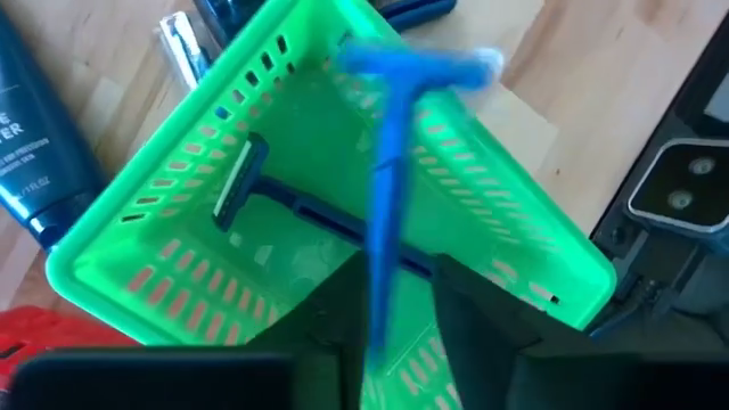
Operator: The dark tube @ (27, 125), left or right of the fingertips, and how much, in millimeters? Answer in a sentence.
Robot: Centering the tool tip on the dark tube @ (27, 125) calls for a sideways translation of 124 mm to the left.
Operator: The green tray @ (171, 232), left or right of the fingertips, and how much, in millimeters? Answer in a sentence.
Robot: Centering the tool tip on the green tray @ (171, 232) calls for a sideways translation of 88 mm to the left.
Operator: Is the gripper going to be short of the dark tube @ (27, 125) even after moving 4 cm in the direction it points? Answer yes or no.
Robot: no
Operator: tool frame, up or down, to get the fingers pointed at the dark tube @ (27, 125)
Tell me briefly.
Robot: Move up.
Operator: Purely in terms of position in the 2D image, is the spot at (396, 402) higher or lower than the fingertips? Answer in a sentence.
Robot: In the 2D image, the spot at (396, 402) appears lower than the fingertips.
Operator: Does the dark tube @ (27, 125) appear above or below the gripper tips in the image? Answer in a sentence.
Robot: The dark tube @ (27, 125) appears above the gripper tips in the image.
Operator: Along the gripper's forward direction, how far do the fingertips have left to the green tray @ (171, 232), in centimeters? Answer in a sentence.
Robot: The forward offset of the green tray @ (171, 232) from the gripper's fingertips along the gripper's pointing direction is 3.8 cm.
